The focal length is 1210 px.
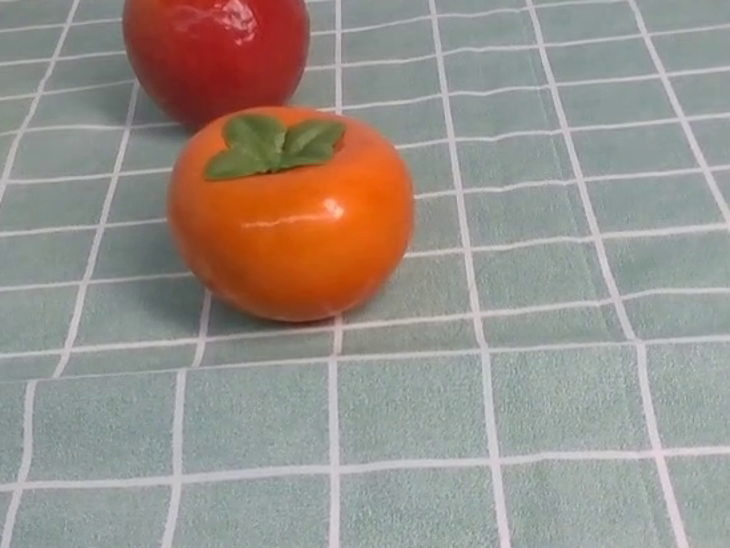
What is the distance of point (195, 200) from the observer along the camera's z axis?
40.4 cm

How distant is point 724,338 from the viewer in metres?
0.390

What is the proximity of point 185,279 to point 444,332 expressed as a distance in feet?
0.344

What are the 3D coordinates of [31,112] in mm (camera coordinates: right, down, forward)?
(-160, -77, 582)

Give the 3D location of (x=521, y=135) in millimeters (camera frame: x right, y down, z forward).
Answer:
(67, -60, 527)

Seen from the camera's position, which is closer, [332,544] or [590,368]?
[332,544]

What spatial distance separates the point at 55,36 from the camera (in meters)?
0.654

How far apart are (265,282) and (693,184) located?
0.607ft

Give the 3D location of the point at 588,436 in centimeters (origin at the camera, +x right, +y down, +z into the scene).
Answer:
(6.8, 4.9, 36.5)

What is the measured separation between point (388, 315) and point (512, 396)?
0.228ft

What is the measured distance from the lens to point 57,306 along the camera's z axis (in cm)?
45.2

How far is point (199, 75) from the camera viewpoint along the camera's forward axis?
20.09 inches

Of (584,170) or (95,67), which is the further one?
(95,67)

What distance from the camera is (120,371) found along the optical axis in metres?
0.417

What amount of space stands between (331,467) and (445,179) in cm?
17.8

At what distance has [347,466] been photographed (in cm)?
36.3

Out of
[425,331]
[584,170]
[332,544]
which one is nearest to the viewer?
[332,544]

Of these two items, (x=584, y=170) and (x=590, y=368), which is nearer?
(x=590, y=368)

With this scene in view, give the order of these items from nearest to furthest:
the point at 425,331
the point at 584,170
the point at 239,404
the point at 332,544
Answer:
the point at 332,544 < the point at 239,404 < the point at 425,331 < the point at 584,170

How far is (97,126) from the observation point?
566mm

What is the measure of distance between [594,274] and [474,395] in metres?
0.086

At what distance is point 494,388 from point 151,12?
232 millimetres

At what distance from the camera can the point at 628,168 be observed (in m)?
0.496
